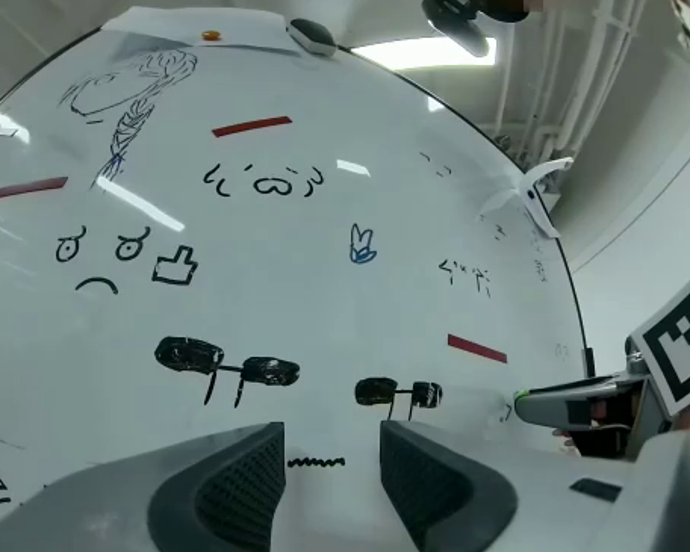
What's the distance from my viewpoint to the point at (126,244)? (Unit: inches) Number only. 4.2
How much distance separates the camera from the point at (220,322)? (Unit: inches) Number only. 4.6
Give the depth of the point at (365,144) relative to the camera. (Unit: inches) Number only. 9.7
how far is the point at (126,244) from the point at (365,144) in real life
(Unit: inches) Number only. 9.6
How far are the point at (205,213) and the point at (297,400) from each other? (Unit: inches) Number only. 5.2
